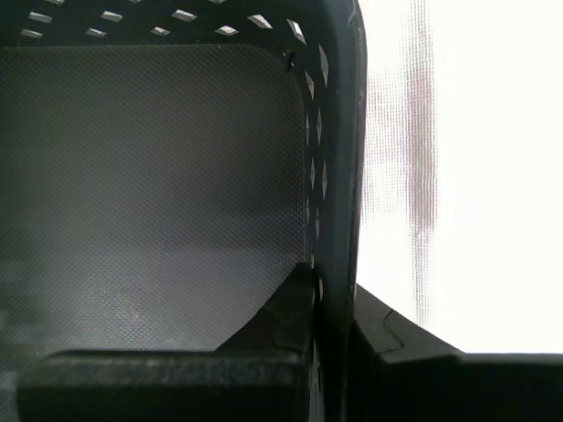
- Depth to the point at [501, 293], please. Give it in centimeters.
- roughly 12.9 centimetres
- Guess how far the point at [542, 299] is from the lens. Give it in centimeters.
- roughly 13.0 centimetres
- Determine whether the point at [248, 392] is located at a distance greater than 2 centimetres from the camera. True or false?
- true
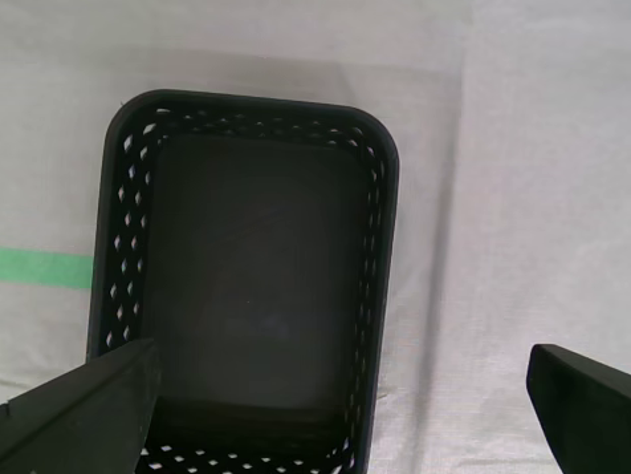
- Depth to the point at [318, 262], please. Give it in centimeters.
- roughly 29.1 centimetres
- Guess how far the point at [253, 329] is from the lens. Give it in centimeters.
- roughly 29.0 centimetres
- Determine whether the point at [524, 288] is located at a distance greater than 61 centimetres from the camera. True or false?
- false
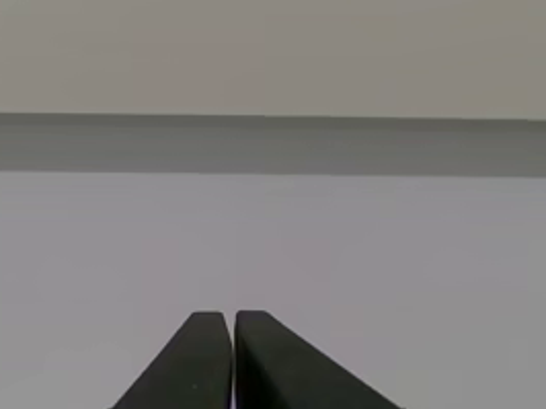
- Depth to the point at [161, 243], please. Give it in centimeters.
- roughly 53.0 centimetres
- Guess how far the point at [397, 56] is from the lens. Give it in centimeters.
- roughly 47.2 centimetres
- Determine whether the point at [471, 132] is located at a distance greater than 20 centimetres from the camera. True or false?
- true
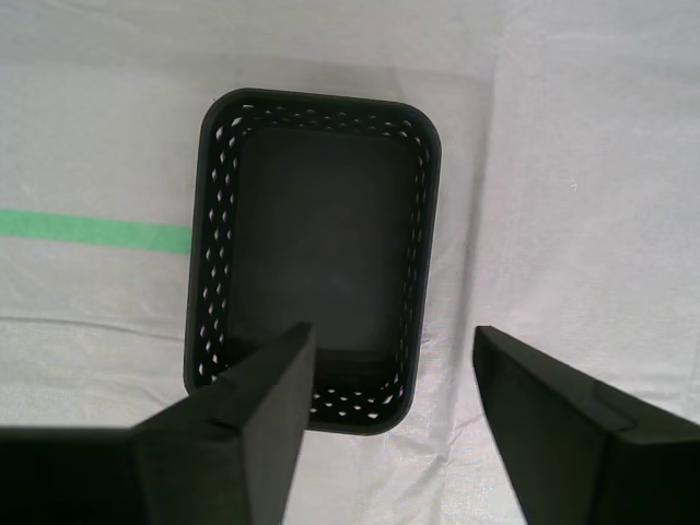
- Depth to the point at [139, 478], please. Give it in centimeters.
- roughly 3.6 centimetres
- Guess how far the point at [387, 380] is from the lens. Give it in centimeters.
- roughly 29.7 centimetres
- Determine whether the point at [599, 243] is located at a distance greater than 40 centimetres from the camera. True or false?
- false
